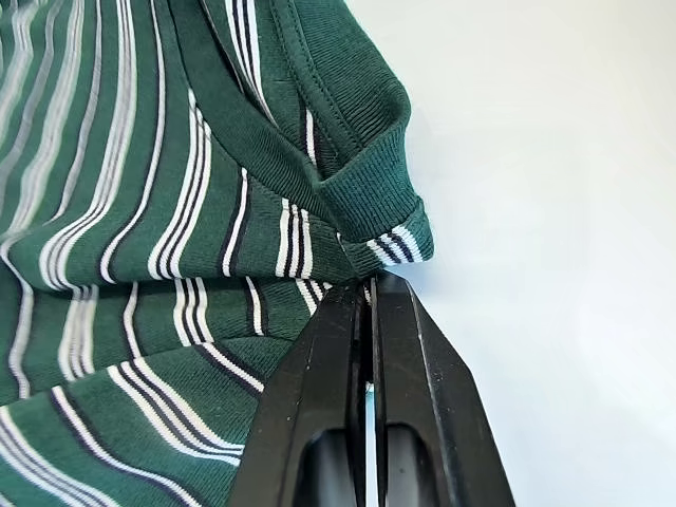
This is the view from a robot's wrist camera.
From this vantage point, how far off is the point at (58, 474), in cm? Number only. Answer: 11
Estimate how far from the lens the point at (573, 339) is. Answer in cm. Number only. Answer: 10
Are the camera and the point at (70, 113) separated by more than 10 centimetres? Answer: Yep
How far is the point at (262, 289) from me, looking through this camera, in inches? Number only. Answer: 4
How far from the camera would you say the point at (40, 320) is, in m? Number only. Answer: 0.14
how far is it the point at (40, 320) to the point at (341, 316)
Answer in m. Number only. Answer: 0.15
